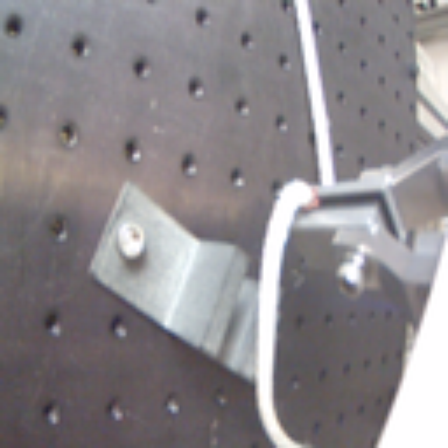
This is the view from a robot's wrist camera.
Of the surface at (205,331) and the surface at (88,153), the surface at (88,153) is lower.
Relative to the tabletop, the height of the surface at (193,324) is 1.9 centimeters.
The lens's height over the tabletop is 12.4 centimeters.
